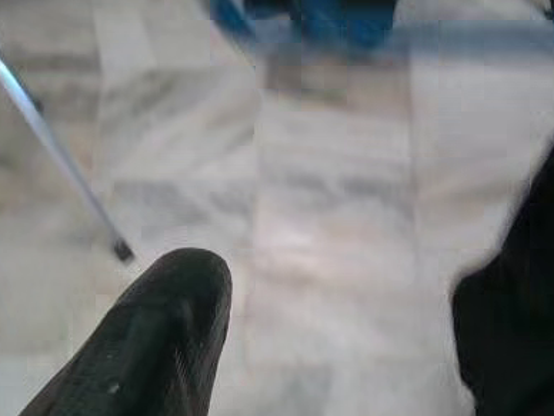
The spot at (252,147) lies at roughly 113.0 centimeters from the camera.
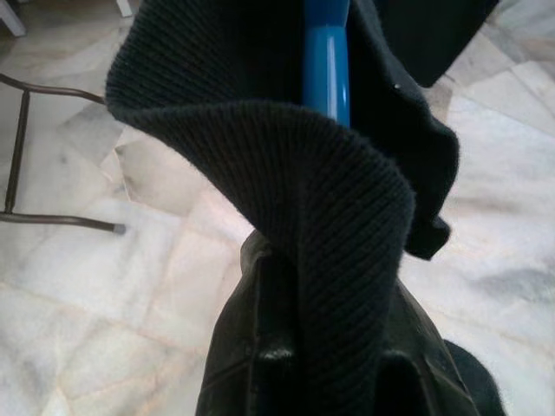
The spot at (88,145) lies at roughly 102.1 centimeters from the camera.
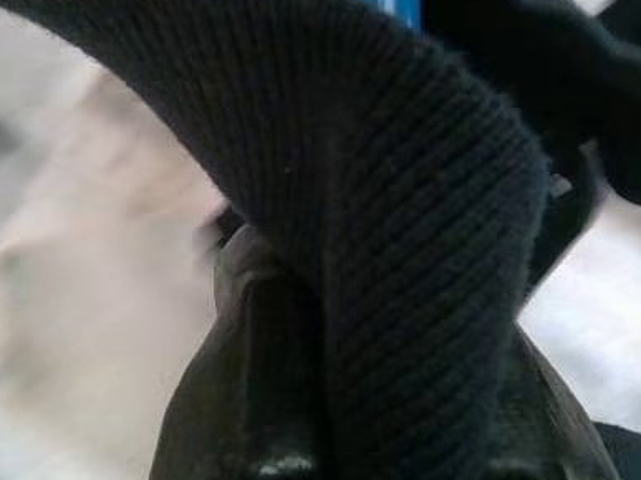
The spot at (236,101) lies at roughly 6.1 centimeters from the camera.
